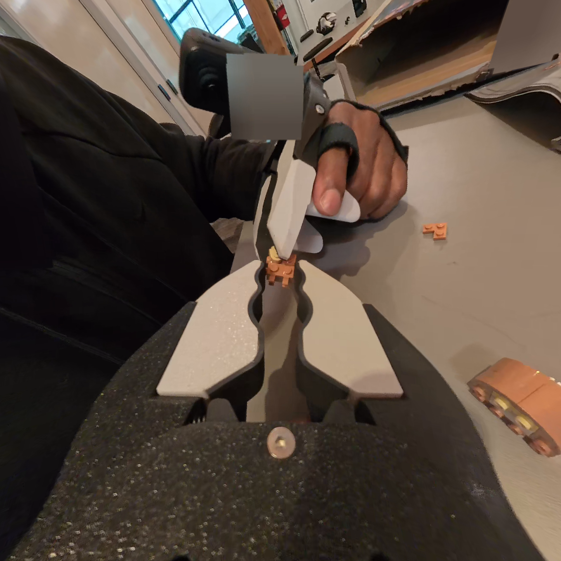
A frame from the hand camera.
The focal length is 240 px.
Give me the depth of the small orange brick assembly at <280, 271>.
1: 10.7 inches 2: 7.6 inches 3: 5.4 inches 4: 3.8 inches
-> 3
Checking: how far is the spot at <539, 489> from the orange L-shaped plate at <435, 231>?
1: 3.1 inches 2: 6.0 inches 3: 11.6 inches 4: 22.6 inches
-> 2
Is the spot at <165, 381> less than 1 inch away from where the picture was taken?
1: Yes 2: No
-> 2
